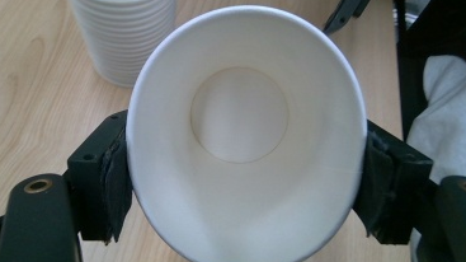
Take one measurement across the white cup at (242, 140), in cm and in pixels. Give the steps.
Physical span ~ 7.0 cm
Opposite edges: (127, 140), (365, 140)
Span in pixels = 365 - 127 = 238 px
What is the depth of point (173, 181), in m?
0.095
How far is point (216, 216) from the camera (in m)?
0.093
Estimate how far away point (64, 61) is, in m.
0.240
